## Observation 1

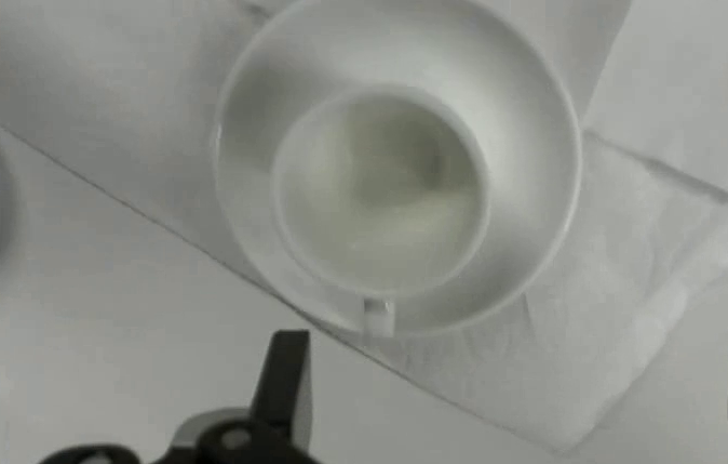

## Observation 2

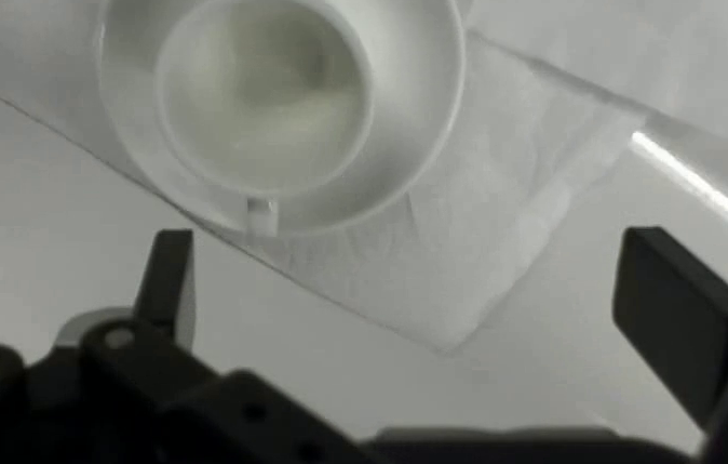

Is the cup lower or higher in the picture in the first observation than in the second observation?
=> lower
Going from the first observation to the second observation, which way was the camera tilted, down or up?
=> down
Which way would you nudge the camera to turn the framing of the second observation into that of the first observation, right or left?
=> left
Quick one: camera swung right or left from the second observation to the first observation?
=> left
